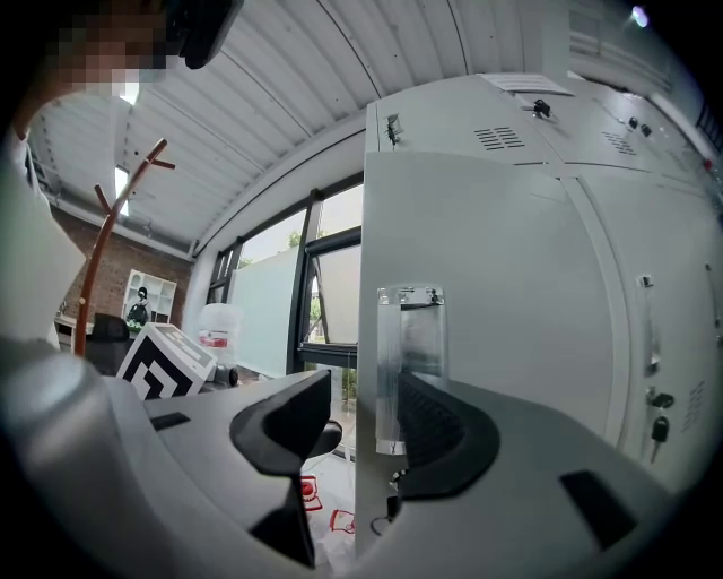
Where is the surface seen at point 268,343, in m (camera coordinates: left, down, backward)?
(0.892, 0.521, -1.433)

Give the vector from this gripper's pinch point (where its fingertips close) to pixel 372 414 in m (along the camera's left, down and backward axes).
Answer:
(-0.017, 0.090, -0.060)

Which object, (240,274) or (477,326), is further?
(240,274)

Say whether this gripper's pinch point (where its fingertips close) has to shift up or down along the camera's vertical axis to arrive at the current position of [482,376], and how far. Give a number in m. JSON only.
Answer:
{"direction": "down", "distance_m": 0.029}

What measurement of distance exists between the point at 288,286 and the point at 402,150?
1435mm

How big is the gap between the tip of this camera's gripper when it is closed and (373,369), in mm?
87

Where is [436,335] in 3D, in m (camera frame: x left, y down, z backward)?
(-0.072, 0.047, -0.158)

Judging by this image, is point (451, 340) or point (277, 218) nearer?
point (451, 340)

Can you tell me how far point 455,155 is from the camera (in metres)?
0.200

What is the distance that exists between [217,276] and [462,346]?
148.43 inches

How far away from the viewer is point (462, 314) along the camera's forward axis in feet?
0.502

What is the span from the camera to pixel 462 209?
17.8 cm

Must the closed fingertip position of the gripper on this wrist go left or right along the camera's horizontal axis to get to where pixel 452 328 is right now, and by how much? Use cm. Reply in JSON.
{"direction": "right", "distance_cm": 9.4}

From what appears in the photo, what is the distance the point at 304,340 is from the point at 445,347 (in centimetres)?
122.8

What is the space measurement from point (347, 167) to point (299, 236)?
31.44 inches

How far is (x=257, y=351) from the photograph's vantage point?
1.499 meters

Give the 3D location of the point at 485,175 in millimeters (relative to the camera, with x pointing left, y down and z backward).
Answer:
(-160, -147, -172)

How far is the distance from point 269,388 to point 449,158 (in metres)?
0.324

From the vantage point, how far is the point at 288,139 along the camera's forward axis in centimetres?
126.3

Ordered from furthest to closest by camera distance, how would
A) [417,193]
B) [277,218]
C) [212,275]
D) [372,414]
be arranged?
[212,275], [277,218], [417,193], [372,414]

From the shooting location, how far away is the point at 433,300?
16.9 cm

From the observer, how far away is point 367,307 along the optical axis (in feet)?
0.675

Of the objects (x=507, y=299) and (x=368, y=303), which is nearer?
(x=507, y=299)

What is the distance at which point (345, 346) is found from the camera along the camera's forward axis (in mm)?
1026

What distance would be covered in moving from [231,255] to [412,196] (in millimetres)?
3289

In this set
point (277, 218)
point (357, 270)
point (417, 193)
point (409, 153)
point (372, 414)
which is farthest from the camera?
point (277, 218)

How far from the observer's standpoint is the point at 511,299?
13.4 centimetres
